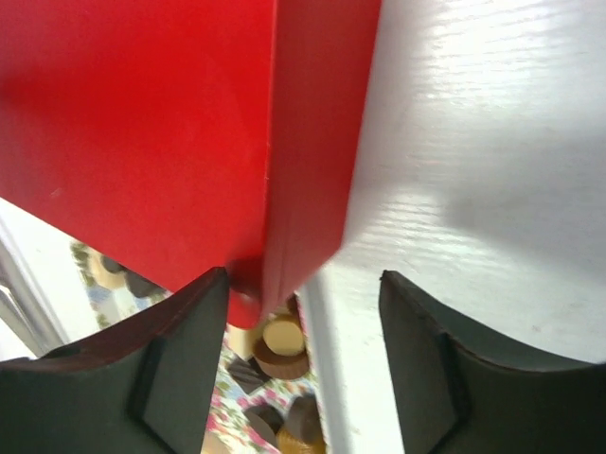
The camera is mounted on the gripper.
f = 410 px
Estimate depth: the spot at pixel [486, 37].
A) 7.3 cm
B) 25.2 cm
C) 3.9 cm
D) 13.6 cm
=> D) 13.6 cm
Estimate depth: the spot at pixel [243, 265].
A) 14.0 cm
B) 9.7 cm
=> A) 14.0 cm
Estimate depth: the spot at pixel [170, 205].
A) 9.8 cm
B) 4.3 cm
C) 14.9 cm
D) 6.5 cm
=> C) 14.9 cm
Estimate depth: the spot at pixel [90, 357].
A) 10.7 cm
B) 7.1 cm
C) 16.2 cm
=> B) 7.1 cm
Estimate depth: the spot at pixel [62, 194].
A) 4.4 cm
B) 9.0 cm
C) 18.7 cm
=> C) 18.7 cm
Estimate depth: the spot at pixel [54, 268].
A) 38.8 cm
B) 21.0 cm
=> A) 38.8 cm
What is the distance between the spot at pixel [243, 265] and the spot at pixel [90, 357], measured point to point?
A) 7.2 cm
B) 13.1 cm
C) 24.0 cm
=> A) 7.2 cm
